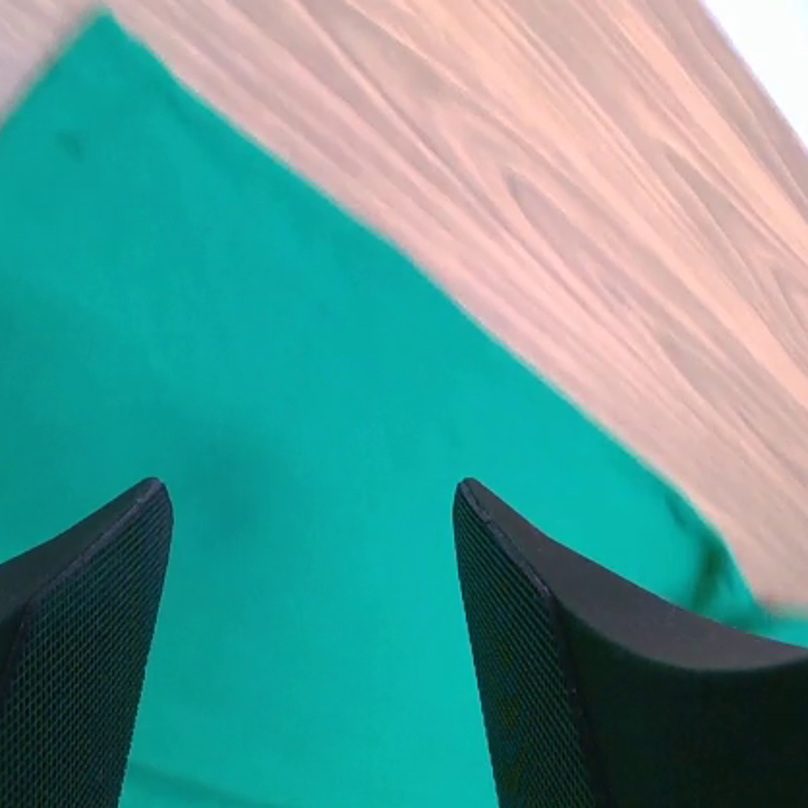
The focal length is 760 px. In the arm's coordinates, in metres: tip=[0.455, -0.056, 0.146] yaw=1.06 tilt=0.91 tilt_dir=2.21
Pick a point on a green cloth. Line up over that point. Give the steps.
Green cloth: at (130, 302)
Where the gripper would land: (153, 436)
Gap right in the image ≈ -0.007 m
Gap up in the image ≈ 0.044 m
Image right, in the arm's axes = (cos(yaw), sin(yaw)) = (cos(1.06), sin(1.06)) = (0.489, 0.872)
Image up, in the arm's axes = (-sin(yaw), cos(yaw)) = (-0.872, 0.489)
Move = gap right × image right + gap up × image up = -0.007 × (0.489, 0.872) + 0.044 × (-0.872, 0.489) = (-0.042, 0.015) m
Goal = tip + move = (0.455, -0.056) + (-0.042, 0.015) = (0.413, -0.041) m
Distance to move = √((-0.042)² + 0.015²) = 0.045 m
Lined up before the move (within 0.02 m)? 0.045 ≥ 0.02, so no
